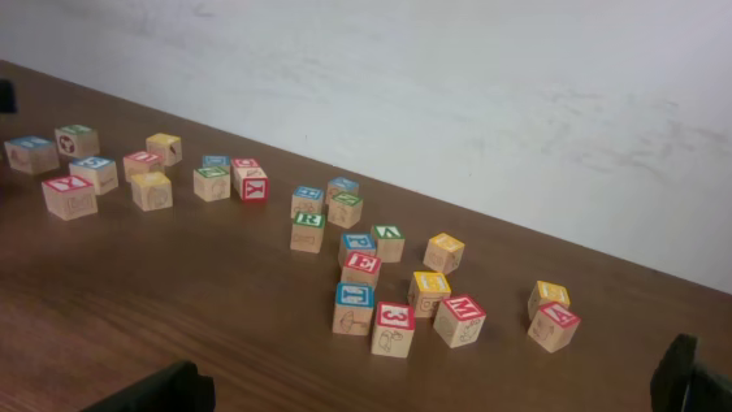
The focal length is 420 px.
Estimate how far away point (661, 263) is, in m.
0.591
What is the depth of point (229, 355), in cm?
30.8
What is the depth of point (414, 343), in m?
0.361
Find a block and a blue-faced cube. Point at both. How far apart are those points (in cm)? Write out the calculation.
Block: at (394, 329), depth ≈ 32.8 cm
Blue-faced cube: at (30, 150), depth ≈ 45.1 cm
Offset across the image ≈ 43.1 cm
Depth offset = 45.1 − 32.8 = 12.3 cm
Straight-line distance = √(offset across the image² + depth offset²) = √(43.1² + 12.3²) = 44.8 cm
